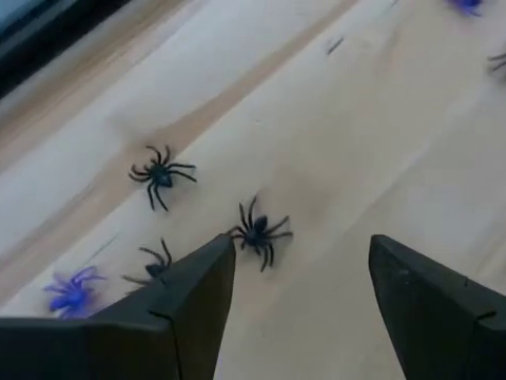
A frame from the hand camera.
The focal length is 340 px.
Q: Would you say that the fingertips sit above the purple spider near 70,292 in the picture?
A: yes
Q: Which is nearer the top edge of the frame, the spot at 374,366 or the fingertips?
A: the fingertips
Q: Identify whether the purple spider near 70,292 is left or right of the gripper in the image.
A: left
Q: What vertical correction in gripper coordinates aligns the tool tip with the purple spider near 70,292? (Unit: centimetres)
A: 4.4 centimetres down
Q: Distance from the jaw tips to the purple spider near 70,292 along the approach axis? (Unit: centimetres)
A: about 3.7 centimetres
